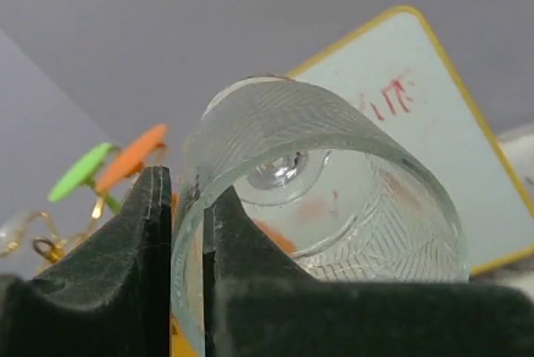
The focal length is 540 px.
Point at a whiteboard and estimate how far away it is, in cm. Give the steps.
Location: (390, 68)
Edges: (350, 35), (495, 266)
Span in the image = √((495 − 350)² + (266 − 35)²) = 273 px
Physical span ≈ 27.9 cm
Depth = focal length × physical span / span in the image = 540 × 27.9 / 273 = 55.2 cm
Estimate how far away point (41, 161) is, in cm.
98.6
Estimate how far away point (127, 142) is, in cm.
108.9
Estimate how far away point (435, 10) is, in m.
0.644
